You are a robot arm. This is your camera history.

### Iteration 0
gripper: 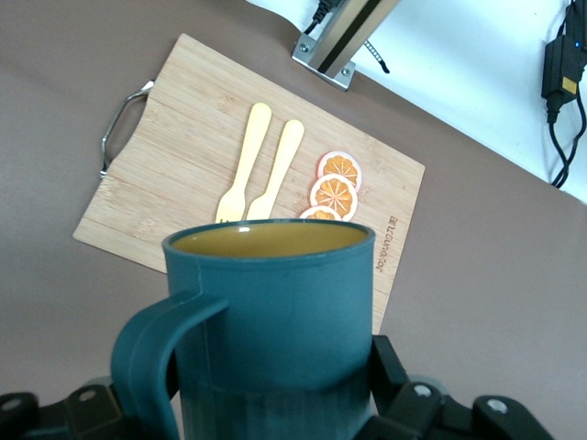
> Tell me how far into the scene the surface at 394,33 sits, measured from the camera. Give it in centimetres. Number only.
50.7
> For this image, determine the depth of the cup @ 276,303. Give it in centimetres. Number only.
10.1
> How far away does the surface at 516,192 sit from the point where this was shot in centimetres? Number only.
53.0
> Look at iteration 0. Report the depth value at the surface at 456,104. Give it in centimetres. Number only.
52.7
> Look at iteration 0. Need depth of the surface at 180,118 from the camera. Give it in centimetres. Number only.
36.1

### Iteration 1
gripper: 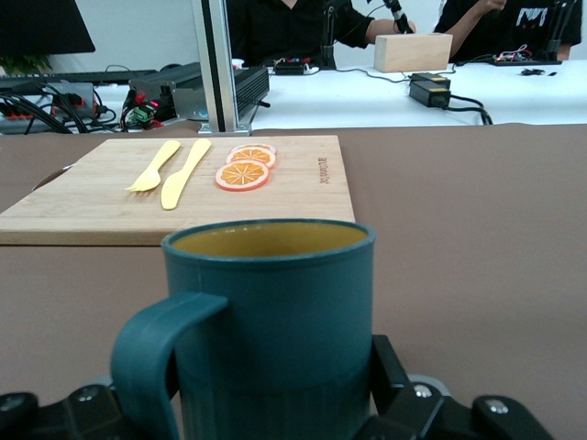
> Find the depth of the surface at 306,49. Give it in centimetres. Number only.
112.7
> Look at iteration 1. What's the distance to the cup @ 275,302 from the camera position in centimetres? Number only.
9.8
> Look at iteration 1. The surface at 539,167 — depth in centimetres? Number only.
42.1

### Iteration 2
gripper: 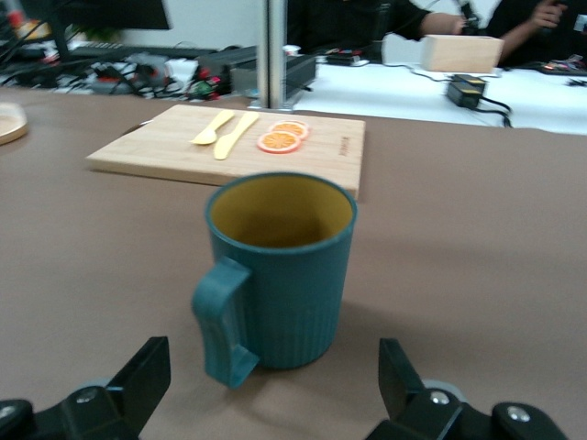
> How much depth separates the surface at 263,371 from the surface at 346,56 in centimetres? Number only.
93.5
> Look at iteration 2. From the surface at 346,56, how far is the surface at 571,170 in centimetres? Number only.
85.3
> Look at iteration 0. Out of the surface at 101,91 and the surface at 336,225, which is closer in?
surface at 336,225
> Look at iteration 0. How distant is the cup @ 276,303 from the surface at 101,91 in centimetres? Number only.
35.3
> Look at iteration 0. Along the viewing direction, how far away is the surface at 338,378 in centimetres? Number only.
11.4
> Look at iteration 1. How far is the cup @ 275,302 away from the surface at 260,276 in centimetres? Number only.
0.9
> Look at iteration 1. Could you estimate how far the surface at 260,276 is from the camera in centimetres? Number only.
9.7
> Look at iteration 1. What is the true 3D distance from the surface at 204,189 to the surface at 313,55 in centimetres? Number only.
93.2
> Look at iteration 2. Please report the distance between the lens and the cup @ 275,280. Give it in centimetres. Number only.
17.1
